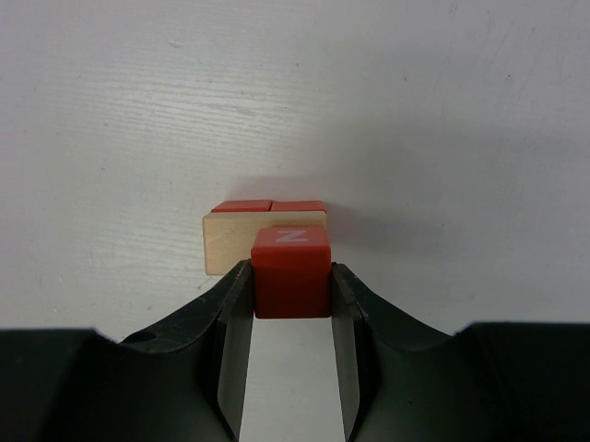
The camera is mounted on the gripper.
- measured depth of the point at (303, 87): 20 centimetres
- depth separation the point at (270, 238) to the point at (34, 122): 6 centimetres
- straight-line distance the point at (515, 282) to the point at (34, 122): 30 centimetres
